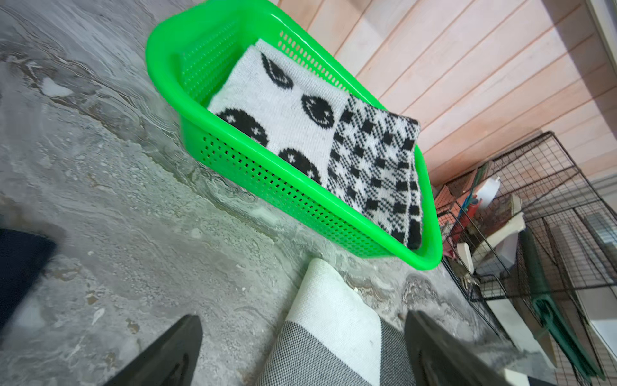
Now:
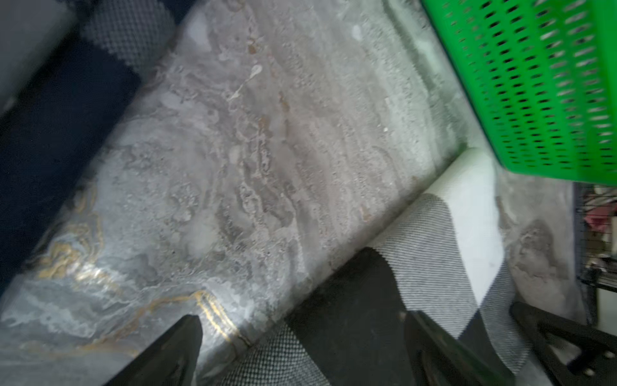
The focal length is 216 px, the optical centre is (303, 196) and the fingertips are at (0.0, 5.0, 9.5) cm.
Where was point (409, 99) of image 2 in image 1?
[258, 254]
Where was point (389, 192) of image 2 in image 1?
[263, 340]
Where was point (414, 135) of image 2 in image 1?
[272, 278]
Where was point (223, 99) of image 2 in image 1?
[61, 361]
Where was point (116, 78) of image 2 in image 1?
out of view
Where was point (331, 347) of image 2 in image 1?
out of view
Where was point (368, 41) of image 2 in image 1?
[208, 234]
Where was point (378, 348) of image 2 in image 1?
out of view
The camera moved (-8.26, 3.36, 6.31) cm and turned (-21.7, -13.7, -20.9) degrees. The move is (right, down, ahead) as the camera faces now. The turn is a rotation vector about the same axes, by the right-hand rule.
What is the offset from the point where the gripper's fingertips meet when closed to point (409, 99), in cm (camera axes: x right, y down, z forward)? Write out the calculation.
Match in image 1: (258, 254)
Lens distortion: small
With the camera's turn undone = (258, 254) rotated by (21.7, 13.7, 20.9) degrees = (308, 162)
Disparity in x = 308 − 409 = -101 px
Pixels from centre = 308 − 303 = 5 px
Depth = (focal length × move right − pixels from centre × move ahead) ÷ disparity = (216 × (-8.26) − 5 × 6.31) ÷ (-101) = (-1784.16 − 31.55) ÷ (-101) = -1815.71 ÷ (-101) = 18.0 cm
Right of the camera ≈ 8.8 cm
Down from the camera ≈ -7.5 cm
From the fingertips = (right, down, depth) − fingertips = (8.8, -7.5, 18.0) − (0.0, 5.0, 9.5) = (8.8, -12.5, 8.5) cm
Between the fingers? no
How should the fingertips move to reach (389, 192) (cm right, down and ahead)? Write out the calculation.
Match in image 1: (263, 340)
Lens distortion: small
With the camera's turn undone = (263, 340) rotated by (21.7, 13.7, 20.9) degrees = (289, 230)
Disparity in x = 289 − 389 = -100 px
Pixels from centre = 289 − 303 = -14 px
Depth = (focal length × move right − pixels from centre × move ahead) ÷ disparity = (216 × (-8.26) − (-14) × 6.31) ÷ (-100) = (-1784.16 − (-88.34)) ÷ (-100) = -1695.82 ÷ (-100) = 17.0 cm
Right of the camera = (x − centre x) × depth ÷ focal length = (389 − 303) × 17.0 ÷ 216 = 6.8 cm
Down from the camera = (y − centre y) × depth ÷ focal length = (192 − 196) × 17.0 ÷ 216 = -0.3 cm
From the fingertips = (right, down, depth) − fingertips = (6.8, -0.3, 17.0) − (0.0, 5.0, 9.5) = (6.8, -5.3, 7.5) cm
Between the fingers? no
